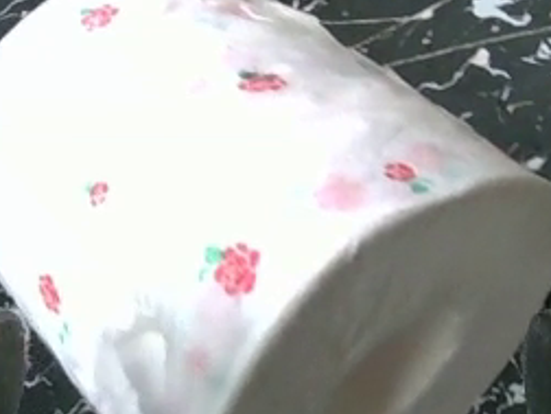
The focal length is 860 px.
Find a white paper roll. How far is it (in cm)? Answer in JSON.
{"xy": [280, 266], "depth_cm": 14.8}
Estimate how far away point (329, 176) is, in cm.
15.7
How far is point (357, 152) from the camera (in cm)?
16.1
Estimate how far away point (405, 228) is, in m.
0.15
